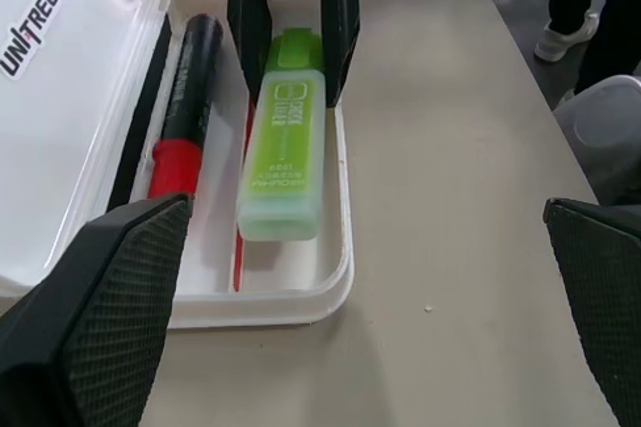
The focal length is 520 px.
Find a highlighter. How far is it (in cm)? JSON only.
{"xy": [283, 132], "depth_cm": 17.5}
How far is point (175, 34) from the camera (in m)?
0.249
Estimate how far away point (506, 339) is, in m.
0.146
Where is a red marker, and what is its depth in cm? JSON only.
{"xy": [180, 111], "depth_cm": 20.0}
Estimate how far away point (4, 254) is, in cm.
14.8
